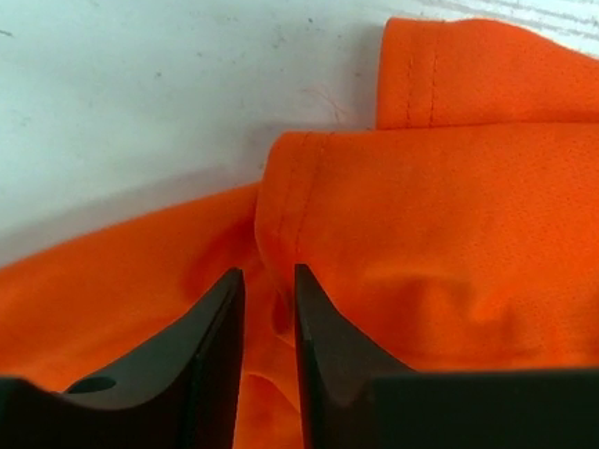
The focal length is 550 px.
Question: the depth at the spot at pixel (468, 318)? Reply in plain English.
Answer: The depth of the spot at pixel (468, 318) is 16 cm.

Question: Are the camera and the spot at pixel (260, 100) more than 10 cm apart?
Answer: yes

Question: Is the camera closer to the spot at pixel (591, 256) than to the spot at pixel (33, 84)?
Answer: yes

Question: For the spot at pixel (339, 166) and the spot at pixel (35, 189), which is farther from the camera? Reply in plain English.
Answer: Comparing the spot at pixel (35, 189) and the spot at pixel (339, 166), the more distant object is the spot at pixel (35, 189).

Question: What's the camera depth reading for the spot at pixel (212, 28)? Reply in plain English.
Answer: The photo places the spot at pixel (212, 28) at a depth of 16 cm.

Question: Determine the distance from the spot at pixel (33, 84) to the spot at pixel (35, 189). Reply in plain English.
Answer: The segment joining the spot at pixel (33, 84) and the spot at pixel (35, 189) has a length of 4 cm.

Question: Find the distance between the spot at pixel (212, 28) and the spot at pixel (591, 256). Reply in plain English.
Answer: A string stretched from the spot at pixel (212, 28) to the spot at pixel (591, 256) would measure 13 cm.

